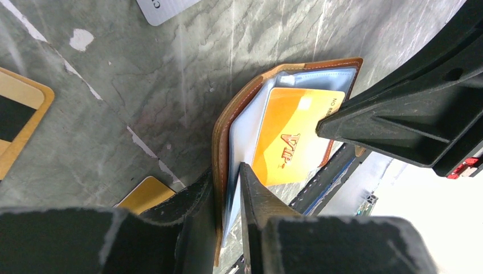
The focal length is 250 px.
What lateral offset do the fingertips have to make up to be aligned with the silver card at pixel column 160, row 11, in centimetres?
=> Close to 2.3 centimeters left.
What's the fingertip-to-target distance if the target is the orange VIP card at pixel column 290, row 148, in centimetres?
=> 6.0 centimeters.
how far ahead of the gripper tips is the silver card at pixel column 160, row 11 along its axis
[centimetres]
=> The silver card at pixel column 160, row 11: 1.1 centimeters.
